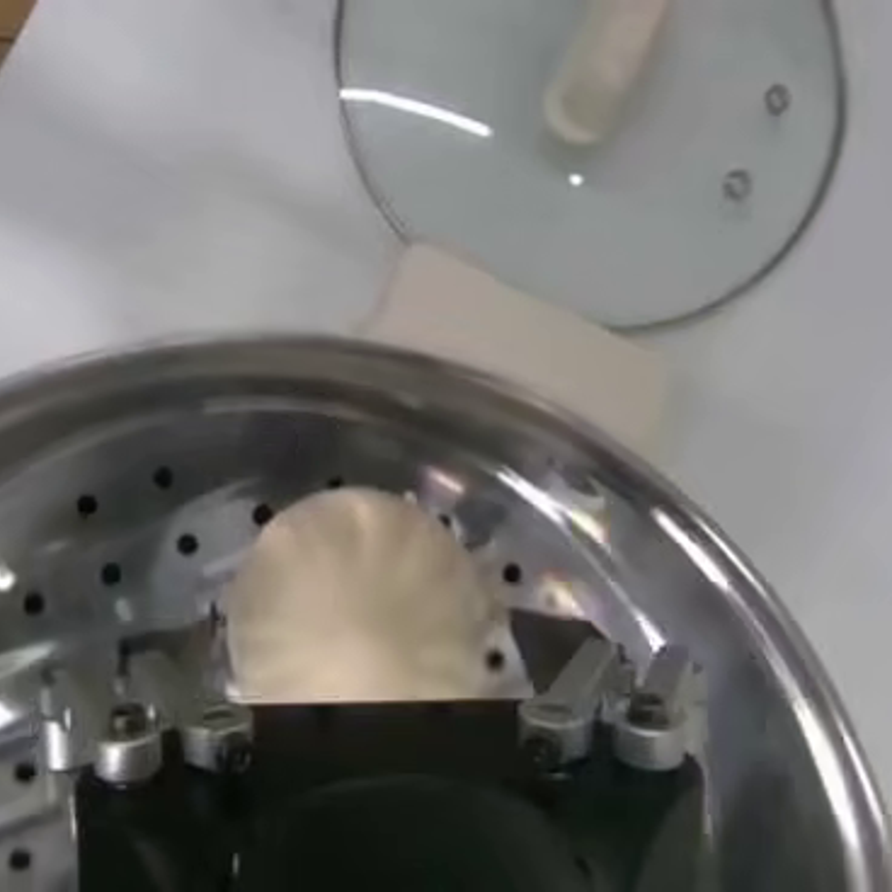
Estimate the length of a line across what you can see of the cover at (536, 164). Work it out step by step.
True size: about 26.6 cm
Edge pixels: (357, 164), (832, 164)
Size in the image = 832 - 357 = 475 px
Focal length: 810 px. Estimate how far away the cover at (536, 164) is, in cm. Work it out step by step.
Depth = focal length * true size / size in the image = 810 * 26.6 / 475 = 45.4 cm
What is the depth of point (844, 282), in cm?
43.6
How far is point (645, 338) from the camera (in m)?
0.421
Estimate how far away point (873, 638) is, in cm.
41.2
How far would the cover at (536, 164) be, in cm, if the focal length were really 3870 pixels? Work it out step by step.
Depth = focal length * true size / size in the image = 3870 * 26.6 / 475 = 216.7 cm
